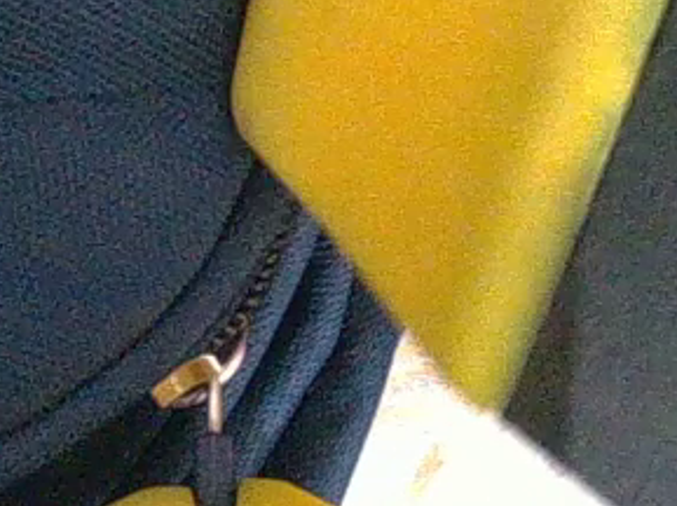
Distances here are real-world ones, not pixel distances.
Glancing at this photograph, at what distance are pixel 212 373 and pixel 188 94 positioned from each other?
0.099ft

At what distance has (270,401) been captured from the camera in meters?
0.107

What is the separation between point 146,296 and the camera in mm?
94

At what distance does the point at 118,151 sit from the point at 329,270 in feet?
0.101

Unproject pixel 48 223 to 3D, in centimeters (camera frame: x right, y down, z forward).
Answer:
(-2.8, -0.3, 8.5)

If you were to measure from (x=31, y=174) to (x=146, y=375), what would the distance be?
1.00 inches

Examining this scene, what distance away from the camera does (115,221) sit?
8.9 cm

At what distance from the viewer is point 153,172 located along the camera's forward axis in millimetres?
89

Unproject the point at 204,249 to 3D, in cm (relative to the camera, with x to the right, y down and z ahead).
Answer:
(-1.4, 0.0, 9.7)

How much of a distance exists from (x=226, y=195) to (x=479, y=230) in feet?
0.135

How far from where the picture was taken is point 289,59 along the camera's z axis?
3.15 inches

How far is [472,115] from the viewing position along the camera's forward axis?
0.201ft

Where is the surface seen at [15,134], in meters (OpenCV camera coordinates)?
(-0.030, -0.011, 0.081)

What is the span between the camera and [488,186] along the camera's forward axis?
0.060m

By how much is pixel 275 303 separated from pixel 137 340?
0.017 m

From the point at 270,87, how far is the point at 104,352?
1.27 inches

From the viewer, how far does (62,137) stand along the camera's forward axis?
0.274 feet

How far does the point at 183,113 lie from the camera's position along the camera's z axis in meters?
0.090
